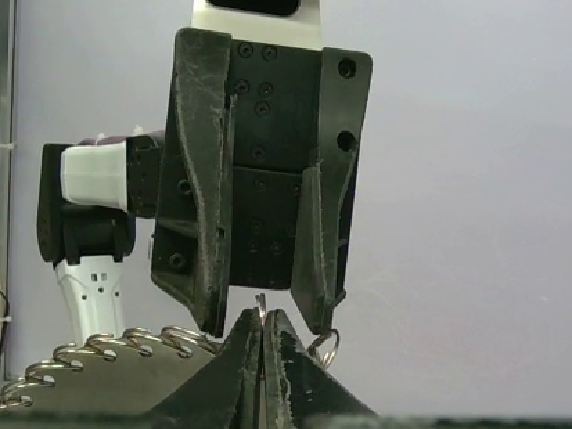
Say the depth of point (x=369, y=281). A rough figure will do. About 826 mm from the camera.
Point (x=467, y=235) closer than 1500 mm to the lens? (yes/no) Yes
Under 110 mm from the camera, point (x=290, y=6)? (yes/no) No
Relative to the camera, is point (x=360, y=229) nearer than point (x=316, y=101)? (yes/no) No
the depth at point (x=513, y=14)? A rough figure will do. That's 744 mm.
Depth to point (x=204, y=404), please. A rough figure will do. Somewhere near 80 mm.
